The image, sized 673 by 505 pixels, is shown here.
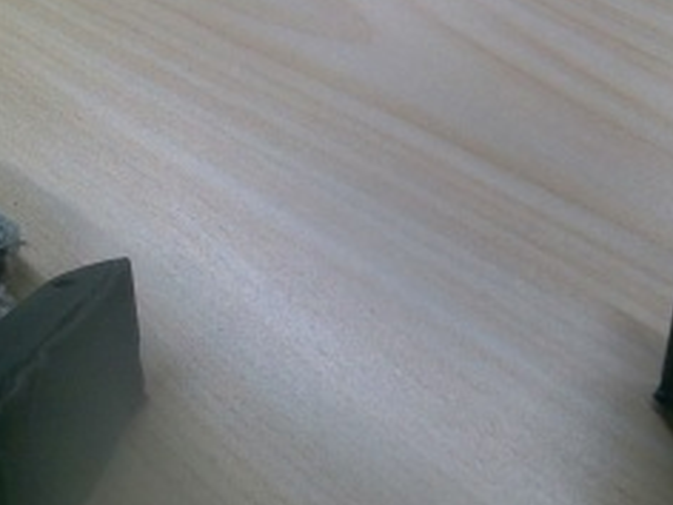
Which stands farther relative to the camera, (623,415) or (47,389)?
(623,415)

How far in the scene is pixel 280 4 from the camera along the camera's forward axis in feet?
0.466

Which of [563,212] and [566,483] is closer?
[566,483]

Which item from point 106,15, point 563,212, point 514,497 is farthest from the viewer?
point 106,15

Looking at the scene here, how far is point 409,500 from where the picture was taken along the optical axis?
0.091m

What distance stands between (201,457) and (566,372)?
59 mm

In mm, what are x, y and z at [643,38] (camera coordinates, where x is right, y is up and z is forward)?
(67, 47, 134)

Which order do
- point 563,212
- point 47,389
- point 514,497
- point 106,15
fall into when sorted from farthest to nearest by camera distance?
1. point 106,15
2. point 563,212
3. point 514,497
4. point 47,389

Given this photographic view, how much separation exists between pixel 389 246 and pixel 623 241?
0.042 metres

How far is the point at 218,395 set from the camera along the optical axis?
100mm

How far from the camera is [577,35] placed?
135 mm

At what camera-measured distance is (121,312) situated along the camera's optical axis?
8.2 cm

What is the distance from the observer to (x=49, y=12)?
0.143m

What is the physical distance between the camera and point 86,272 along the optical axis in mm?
82

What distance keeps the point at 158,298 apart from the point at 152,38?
64mm

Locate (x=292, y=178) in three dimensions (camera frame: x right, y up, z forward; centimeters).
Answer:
(-0.8, 1.4, 11.9)

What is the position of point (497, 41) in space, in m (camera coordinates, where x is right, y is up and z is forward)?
(0.035, 0.046, 0.135)

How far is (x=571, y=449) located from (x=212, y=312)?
6.2cm

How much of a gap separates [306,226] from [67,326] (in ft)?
0.173

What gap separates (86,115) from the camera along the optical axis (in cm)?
12.8

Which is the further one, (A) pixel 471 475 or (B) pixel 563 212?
(B) pixel 563 212

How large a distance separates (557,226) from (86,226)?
8.7cm

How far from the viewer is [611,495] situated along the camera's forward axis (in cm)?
9.1
